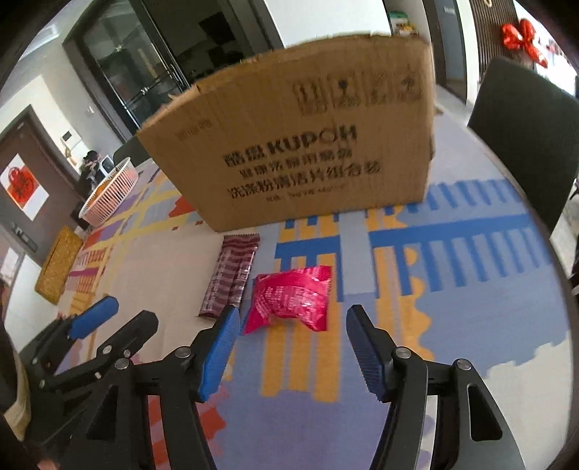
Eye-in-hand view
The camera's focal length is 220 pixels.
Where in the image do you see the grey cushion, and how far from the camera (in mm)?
I can't spot any grey cushion.
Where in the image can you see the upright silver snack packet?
I don't see any upright silver snack packet in this image.
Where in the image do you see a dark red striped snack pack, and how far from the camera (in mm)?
(232, 277), 202 millimeters
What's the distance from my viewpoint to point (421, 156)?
About 143 millimeters from the camera.
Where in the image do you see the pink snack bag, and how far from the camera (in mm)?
(293, 297), 148 millimeters
